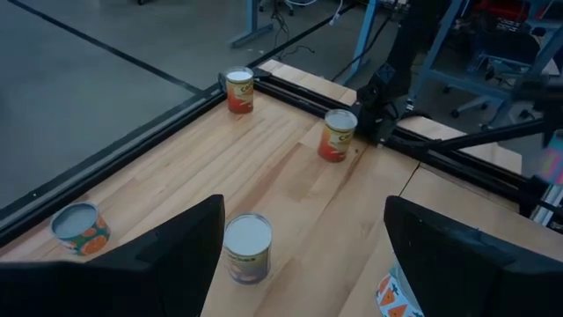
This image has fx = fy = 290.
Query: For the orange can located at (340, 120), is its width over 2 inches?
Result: yes
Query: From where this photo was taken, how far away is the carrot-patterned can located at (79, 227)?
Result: 16.8 inches
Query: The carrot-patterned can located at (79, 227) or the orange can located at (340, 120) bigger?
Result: the orange can
